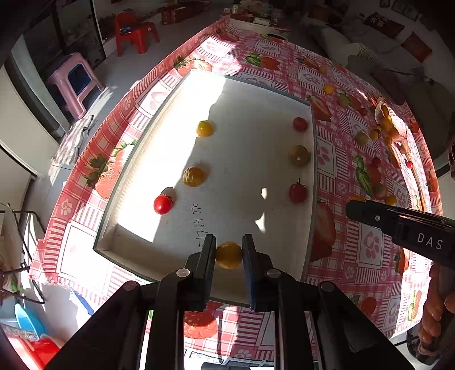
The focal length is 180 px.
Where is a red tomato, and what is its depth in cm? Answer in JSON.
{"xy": [163, 202], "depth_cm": 17.1}
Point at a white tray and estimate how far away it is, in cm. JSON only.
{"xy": [242, 197], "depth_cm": 20.1}
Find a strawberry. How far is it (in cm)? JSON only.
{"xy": [321, 111], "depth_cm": 28.7}
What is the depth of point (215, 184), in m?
0.202
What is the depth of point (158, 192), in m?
0.190
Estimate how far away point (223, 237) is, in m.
0.183
